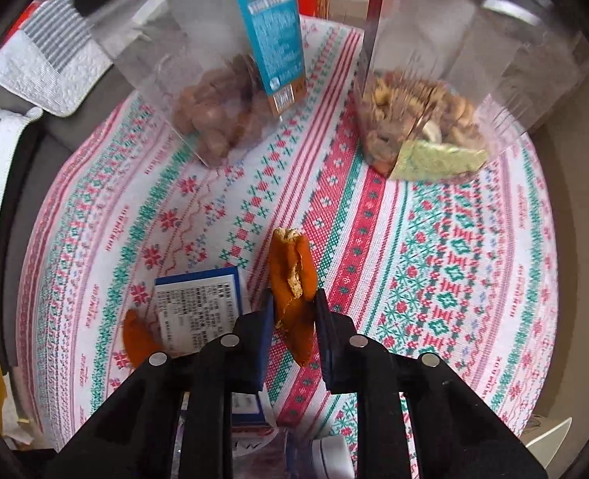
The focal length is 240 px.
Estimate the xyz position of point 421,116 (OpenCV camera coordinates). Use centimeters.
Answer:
(7.2, -7.0, 10.7)

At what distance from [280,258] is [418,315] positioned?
0.298 ft

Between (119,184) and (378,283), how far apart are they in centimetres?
21.9

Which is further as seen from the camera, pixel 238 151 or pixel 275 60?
pixel 238 151

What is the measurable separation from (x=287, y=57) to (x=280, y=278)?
11.4 centimetres

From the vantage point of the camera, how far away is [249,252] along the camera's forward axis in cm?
14.0

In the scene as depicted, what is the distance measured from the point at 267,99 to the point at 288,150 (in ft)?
0.140

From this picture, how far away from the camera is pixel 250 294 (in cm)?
13.3

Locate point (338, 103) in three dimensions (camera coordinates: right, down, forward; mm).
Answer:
(35, -108, 162)

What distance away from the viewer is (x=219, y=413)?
0.047 metres

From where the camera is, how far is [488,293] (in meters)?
0.120

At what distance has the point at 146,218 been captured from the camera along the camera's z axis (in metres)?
0.151

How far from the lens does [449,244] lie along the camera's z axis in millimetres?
132

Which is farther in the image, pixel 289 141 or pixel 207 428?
pixel 289 141

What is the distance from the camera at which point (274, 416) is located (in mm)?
113

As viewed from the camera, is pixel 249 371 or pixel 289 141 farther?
pixel 289 141

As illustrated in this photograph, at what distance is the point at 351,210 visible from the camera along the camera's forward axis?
0.142 meters

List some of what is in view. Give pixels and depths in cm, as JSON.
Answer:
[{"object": "tablecloth", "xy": [430, 256], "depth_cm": 13.1}, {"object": "small blue-and-white box", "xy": [198, 306], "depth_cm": 11.8}]
